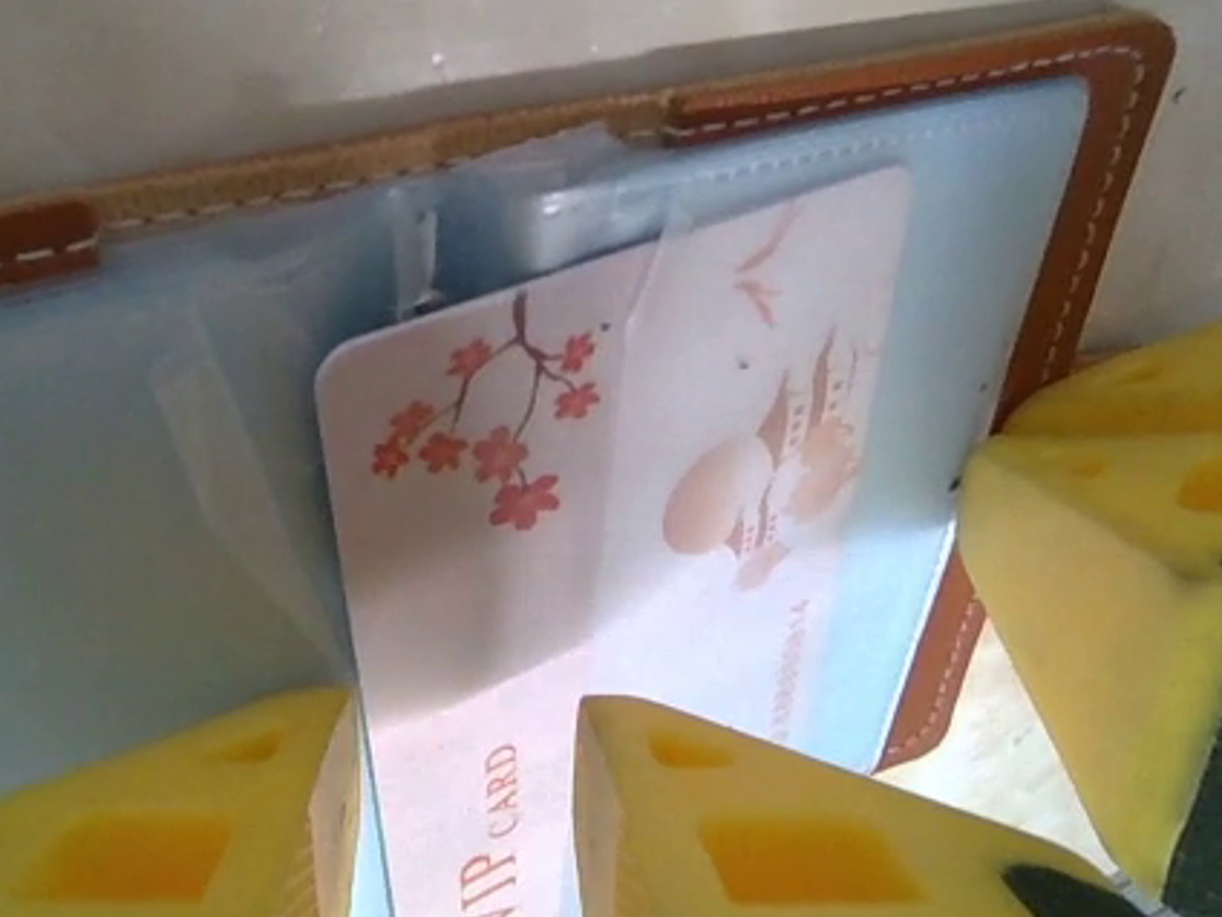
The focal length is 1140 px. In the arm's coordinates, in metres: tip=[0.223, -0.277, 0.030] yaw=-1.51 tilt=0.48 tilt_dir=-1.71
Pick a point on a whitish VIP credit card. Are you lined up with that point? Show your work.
Whitish VIP credit card: at (537, 526)
Where the gripper would land: (437, 694)
Gap right in the image ≈ 0.010 m
Gap up in the image ≈ 0.015 m
Image right, in the arm's axes = (cos(yaw), sin(yaw)) = (cos(-1.51), sin(-1.51)) = (0.061, -0.998)
Image up, in the arm's axes = (-sin(yaw), cos(yaw)) = (0.998, 0.061)
Move = gap right × image right + gap up × image up = 0.010 × (0.061, -0.998) + 0.015 × (0.998, 0.061) = (0.016, -0.009) m
Target = tip + move = (0.223, -0.277) + (0.016, -0.009) = (0.239, -0.286) m
Length of the move = √(0.016² + (-0.009)²) = 0.018 m
Lined up (within 0.02 m)? 0.018 < 0.02, so yes
